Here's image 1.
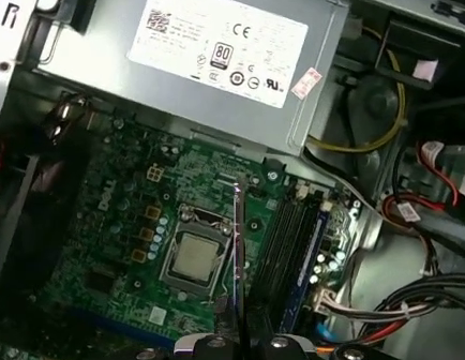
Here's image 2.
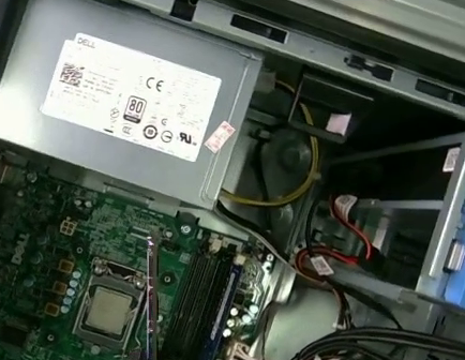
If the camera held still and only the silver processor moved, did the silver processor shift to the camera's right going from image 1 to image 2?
no
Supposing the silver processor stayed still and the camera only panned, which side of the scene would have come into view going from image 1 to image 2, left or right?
right
